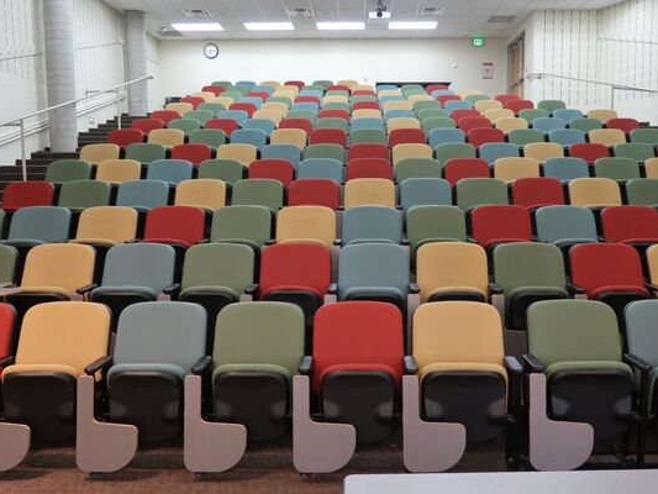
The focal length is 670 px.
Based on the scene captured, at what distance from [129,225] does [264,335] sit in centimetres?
193

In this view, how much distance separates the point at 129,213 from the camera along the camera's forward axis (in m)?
4.42

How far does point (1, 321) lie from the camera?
9.68 feet

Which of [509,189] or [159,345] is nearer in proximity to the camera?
[159,345]

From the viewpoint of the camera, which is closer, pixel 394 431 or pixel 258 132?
pixel 394 431

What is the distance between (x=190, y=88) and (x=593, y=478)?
47.8 ft

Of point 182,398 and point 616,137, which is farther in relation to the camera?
point 616,137

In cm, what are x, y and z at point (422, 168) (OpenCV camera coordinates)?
(77, -64, 552)

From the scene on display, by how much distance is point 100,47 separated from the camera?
36.2 feet

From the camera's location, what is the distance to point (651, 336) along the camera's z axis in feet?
9.12

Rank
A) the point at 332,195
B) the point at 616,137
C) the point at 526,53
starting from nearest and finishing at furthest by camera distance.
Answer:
the point at 332,195 < the point at 616,137 < the point at 526,53

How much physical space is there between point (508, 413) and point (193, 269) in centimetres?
184

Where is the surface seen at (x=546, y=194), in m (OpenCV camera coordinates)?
(1.55, -0.37, 4.80)

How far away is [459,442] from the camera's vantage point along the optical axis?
8.13 feet

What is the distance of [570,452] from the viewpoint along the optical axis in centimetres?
245

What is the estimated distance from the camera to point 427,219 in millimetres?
4268

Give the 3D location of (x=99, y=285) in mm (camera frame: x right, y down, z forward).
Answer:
(-1245, 211, 3671)

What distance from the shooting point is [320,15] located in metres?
12.5

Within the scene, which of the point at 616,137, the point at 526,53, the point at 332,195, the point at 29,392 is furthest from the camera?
the point at 526,53

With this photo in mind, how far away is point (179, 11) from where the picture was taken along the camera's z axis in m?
12.1

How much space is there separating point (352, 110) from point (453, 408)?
6680mm

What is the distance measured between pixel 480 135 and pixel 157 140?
3.29m

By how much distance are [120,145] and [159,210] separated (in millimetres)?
2964
